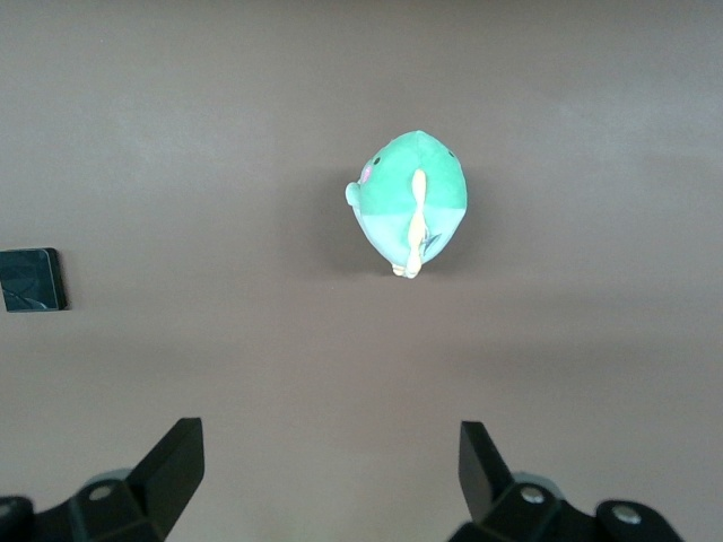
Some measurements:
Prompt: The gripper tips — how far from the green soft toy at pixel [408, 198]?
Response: About 25.8 cm.

